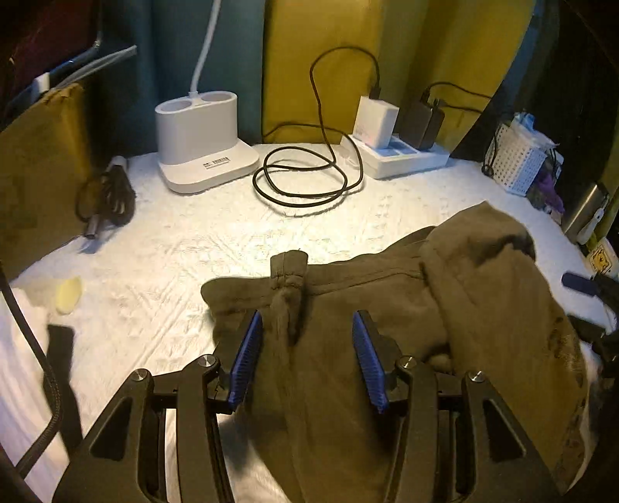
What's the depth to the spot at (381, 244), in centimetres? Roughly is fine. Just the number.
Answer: 19
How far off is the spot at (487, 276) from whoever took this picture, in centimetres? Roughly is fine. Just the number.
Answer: 12
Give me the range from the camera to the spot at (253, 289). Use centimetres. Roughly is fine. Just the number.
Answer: 13
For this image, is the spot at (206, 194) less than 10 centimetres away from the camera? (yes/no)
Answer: no
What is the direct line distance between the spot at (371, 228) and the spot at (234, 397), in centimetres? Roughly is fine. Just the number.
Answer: 17
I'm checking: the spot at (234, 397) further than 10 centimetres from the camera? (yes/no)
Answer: no
